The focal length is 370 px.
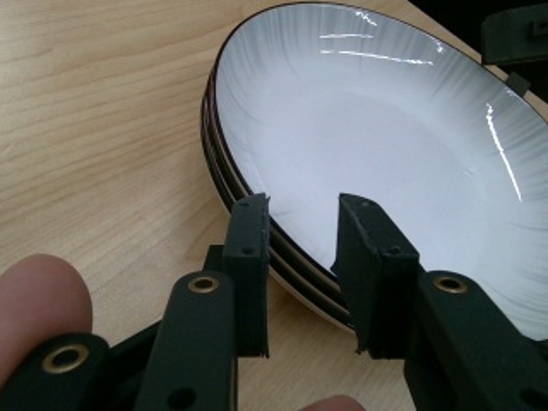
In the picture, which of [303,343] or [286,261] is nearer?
[286,261]

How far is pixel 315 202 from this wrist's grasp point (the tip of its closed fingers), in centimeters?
5.0

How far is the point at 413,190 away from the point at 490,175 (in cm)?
5.2

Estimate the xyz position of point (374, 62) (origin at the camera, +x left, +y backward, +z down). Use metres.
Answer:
(-0.057, -0.213, -0.082)

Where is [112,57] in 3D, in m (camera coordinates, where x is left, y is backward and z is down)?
(0.085, -0.194, -0.078)

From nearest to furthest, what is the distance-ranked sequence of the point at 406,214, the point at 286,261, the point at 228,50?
the point at 286,261 < the point at 228,50 < the point at 406,214

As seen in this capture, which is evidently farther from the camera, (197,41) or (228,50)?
(197,41)

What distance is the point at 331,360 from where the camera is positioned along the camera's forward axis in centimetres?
14.3

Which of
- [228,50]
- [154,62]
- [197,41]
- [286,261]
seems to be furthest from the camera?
[197,41]

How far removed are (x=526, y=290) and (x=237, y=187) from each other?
0.133 metres

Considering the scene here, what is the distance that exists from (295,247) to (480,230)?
130mm

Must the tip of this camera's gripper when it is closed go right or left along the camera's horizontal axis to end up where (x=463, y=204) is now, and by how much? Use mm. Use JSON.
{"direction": "right", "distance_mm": 89}

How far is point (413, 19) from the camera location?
355mm

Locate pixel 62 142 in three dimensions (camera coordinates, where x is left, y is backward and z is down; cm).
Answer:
(9.0, -15.6, -2.7)

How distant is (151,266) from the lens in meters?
0.140

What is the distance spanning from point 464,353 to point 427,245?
123 mm

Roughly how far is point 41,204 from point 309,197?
10.5 centimetres

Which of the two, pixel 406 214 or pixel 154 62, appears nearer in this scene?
pixel 406 214

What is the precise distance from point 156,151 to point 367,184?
10.0 cm

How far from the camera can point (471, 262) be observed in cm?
16.9

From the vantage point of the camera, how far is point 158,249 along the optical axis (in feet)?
0.474

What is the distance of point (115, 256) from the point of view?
0.451 ft

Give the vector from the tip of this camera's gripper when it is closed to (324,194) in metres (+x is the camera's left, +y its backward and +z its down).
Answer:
(-0.014, -0.053, -0.013)

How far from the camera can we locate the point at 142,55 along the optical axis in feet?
0.664

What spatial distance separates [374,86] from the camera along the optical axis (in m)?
0.213

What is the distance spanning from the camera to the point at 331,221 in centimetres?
15.9

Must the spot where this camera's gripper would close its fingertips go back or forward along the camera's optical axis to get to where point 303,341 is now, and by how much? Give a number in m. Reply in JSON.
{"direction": "forward", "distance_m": 0.030}
